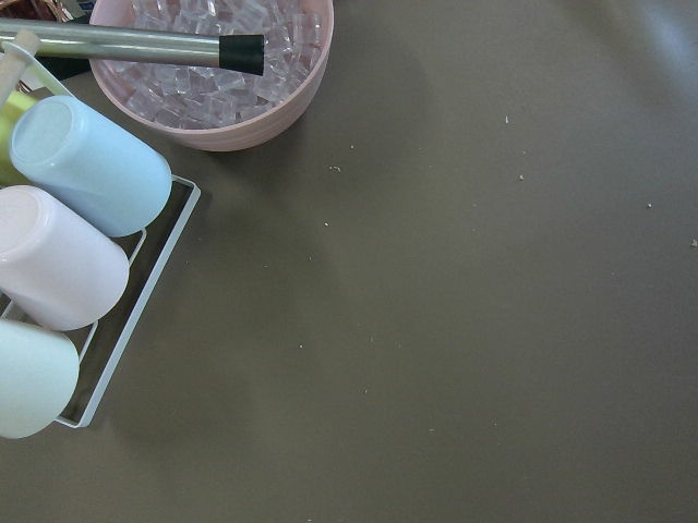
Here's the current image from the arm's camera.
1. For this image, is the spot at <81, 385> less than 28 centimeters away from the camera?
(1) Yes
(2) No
(2) No
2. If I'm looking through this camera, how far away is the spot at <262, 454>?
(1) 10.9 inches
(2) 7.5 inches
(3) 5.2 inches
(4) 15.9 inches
(4) 15.9 inches
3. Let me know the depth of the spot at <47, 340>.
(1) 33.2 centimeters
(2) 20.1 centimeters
(1) 33.2 centimeters
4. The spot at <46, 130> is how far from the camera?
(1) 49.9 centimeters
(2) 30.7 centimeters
(2) 30.7 centimeters
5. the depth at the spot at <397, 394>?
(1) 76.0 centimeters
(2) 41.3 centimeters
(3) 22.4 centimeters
(2) 41.3 centimeters
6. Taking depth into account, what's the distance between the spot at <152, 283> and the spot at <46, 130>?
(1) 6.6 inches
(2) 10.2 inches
(1) 6.6 inches
